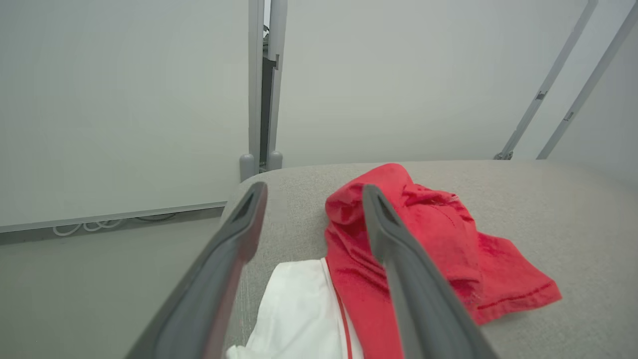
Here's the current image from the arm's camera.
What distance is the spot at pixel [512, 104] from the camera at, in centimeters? Roughly 92.8 cm from the viewpoint.
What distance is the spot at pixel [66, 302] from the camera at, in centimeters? Roughly 49.9 cm from the viewpoint.
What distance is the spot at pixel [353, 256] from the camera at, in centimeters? Roughly 23.7 cm from the viewpoint.
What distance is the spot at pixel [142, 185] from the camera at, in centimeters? Roughly 61.2 cm from the viewpoint.
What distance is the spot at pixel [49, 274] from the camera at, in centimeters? Roughly 54.1 cm from the viewpoint.
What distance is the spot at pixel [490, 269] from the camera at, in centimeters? Roughly 21.8 cm from the viewpoint.
